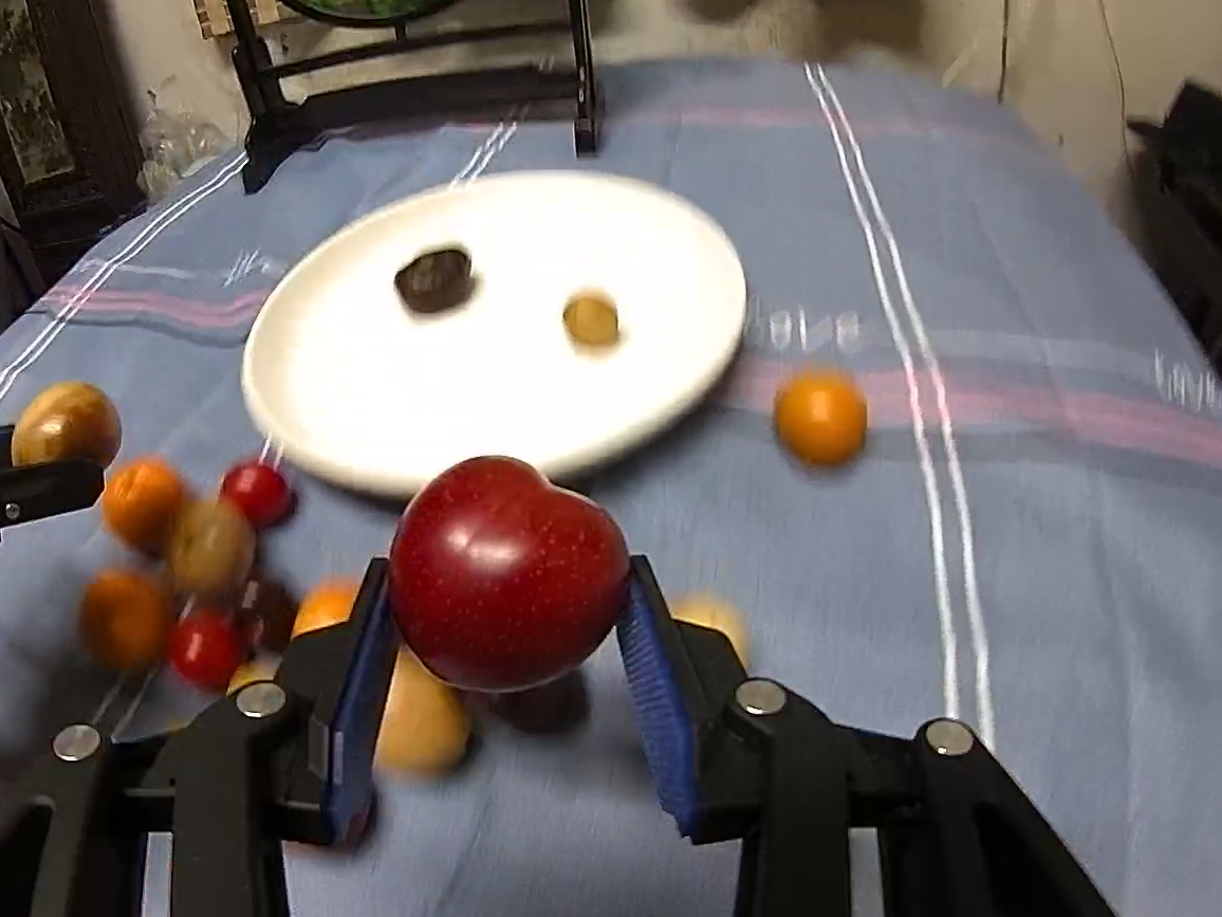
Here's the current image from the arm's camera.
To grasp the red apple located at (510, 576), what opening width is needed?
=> About 4.0 centimetres across.
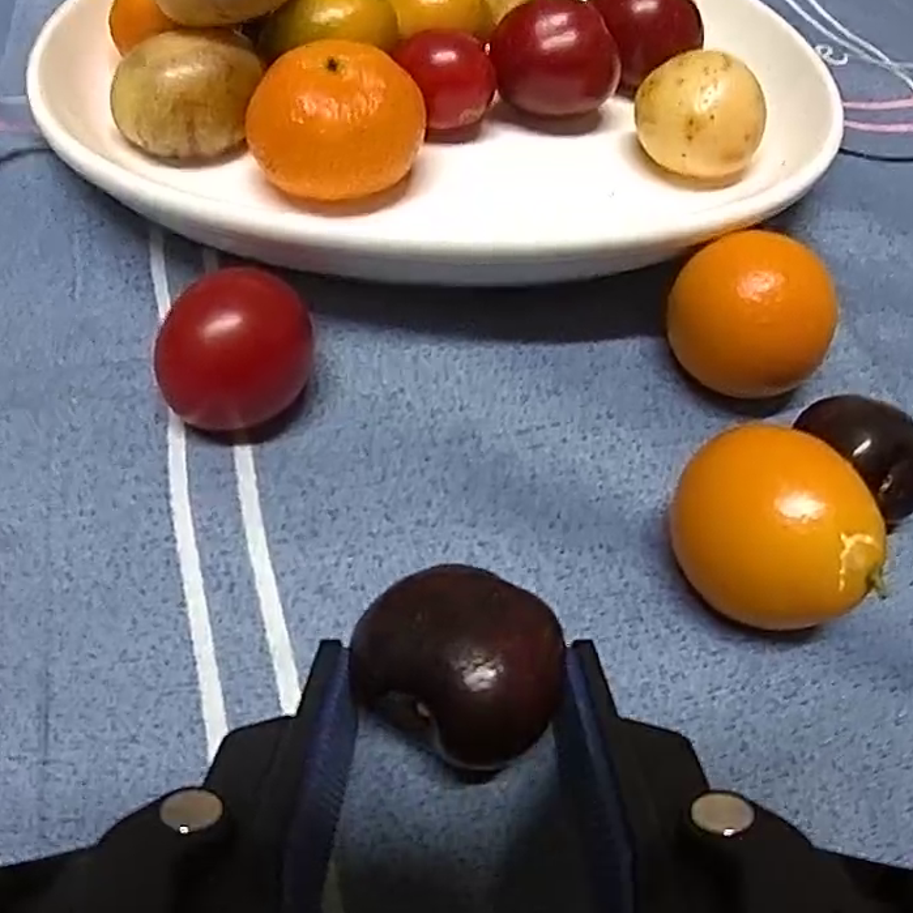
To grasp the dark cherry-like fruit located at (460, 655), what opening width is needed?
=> About 3.0 centimetres across.
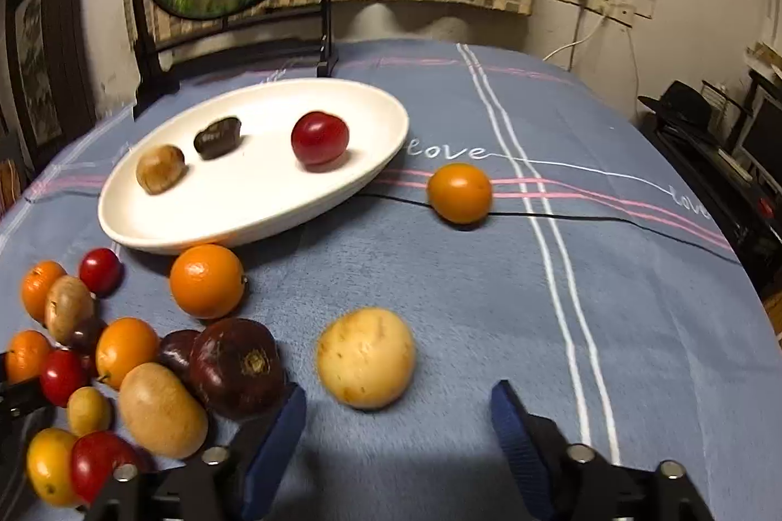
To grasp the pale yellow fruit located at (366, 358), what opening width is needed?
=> About 3.7 centimetres across.
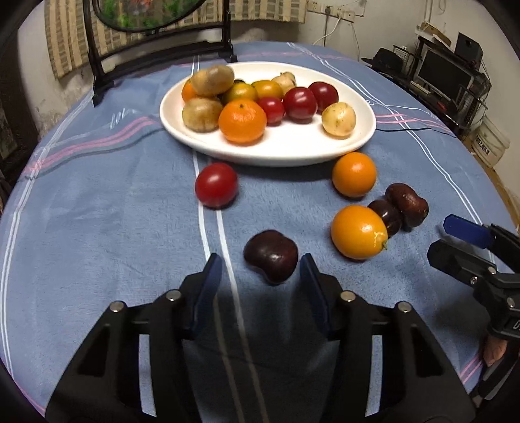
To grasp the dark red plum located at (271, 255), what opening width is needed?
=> About 3.1 centimetres across.
